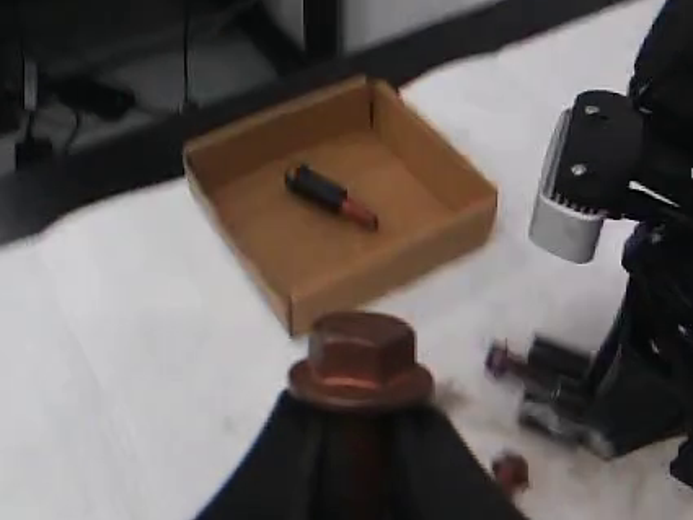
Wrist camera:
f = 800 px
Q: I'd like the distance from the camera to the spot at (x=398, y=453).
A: Around 10.0 cm
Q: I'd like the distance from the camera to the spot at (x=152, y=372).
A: Around 47.3 cm
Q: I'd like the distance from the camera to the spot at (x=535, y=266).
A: Around 53.0 cm
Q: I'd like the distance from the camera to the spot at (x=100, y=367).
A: Around 47.6 cm
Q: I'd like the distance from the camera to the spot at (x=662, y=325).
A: Around 31.6 cm
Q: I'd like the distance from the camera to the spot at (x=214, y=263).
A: Around 53.1 cm
